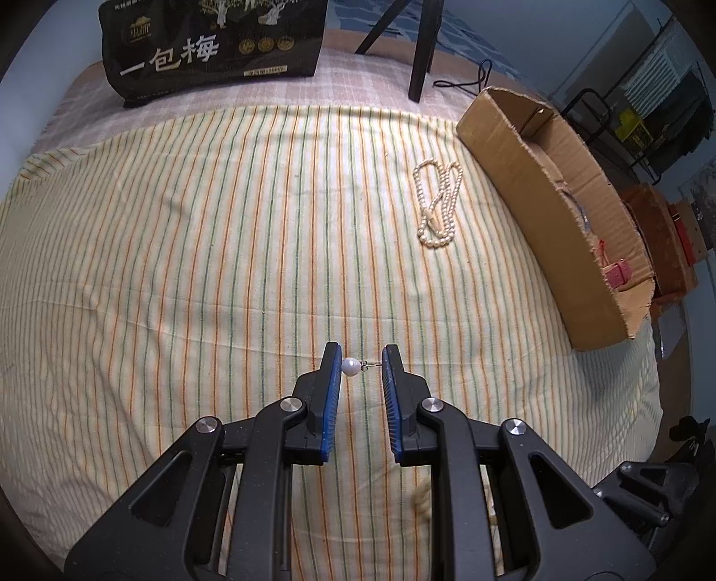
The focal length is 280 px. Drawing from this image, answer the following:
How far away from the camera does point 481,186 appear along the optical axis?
0.224 m

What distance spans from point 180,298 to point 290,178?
11.0 cm

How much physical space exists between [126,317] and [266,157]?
0.488ft

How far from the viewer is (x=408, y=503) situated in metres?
0.126

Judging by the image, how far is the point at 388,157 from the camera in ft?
0.685

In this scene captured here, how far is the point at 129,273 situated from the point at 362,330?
0.509ft

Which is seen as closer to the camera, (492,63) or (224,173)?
(224,173)

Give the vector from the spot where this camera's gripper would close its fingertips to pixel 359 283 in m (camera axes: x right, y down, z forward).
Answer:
(0.000, -0.034, 0.035)

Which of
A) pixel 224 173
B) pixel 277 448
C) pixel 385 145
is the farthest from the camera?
pixel 385 145

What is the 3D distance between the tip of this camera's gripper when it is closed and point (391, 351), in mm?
23

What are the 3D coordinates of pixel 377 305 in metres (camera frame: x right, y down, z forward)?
(0.011, 0.013, 0.164)

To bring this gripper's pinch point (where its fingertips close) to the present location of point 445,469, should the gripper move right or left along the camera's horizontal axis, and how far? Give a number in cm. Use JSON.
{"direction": "right", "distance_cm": 2.1}

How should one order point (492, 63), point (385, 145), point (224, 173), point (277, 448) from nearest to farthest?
point (277, 448) → point (224, 173) → point (385, 145) → point (492, 63)

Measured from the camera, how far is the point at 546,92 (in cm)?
132.6

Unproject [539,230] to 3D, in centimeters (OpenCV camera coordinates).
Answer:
(15.3, -4.4, 19.5)

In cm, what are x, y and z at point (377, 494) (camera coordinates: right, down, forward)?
(1.1, 12.3, 12.5)

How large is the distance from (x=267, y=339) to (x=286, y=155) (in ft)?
0.440

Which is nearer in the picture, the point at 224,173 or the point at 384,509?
the point at 384,509

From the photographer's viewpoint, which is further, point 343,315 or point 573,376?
point 573,376

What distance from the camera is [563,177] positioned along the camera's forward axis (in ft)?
0.898

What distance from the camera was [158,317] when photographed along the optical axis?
0.426 feet

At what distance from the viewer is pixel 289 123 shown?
200 mm

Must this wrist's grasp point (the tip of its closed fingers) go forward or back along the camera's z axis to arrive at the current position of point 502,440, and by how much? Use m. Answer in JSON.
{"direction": "back", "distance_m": 0.070}

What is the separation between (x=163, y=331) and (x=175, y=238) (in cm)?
6.0

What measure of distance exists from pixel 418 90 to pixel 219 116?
0.222 metres

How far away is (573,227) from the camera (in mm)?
157

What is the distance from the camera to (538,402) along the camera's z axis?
0.168 metres
